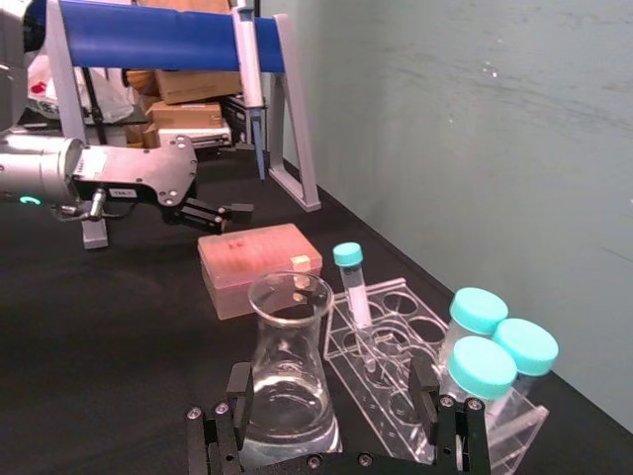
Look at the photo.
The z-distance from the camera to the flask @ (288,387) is 23cm.
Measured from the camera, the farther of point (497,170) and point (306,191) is point (497,170).
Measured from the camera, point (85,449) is 27cm away.
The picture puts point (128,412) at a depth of 30cm.
